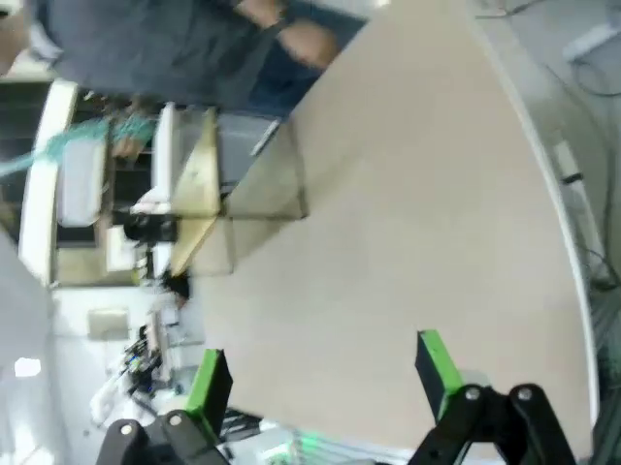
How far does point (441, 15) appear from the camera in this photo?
1.106 feet

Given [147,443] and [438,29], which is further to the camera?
[438,29]

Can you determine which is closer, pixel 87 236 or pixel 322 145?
pixel 322 145

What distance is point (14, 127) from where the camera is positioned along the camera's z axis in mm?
3424

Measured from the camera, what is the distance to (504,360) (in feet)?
0.986

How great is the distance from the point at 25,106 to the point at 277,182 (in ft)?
16.518

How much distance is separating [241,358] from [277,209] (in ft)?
1.468

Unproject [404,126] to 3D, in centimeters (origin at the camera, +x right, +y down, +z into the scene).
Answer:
(12.2, -14.4, 40.9)

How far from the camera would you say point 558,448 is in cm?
6.3

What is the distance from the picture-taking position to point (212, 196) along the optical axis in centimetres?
50.9

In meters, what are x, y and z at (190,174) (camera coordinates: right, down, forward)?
(-0.208, -0.125, 0.614)

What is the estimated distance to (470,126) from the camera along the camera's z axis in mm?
327

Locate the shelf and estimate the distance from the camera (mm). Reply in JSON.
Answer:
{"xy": [209, 194], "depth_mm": 520}

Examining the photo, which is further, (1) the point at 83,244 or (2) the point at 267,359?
(1) the point at 83,244

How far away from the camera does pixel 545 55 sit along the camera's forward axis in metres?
0.915

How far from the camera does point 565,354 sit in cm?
24.1

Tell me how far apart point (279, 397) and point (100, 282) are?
4160 millimetres

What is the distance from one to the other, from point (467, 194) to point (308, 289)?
33.9 centimetres
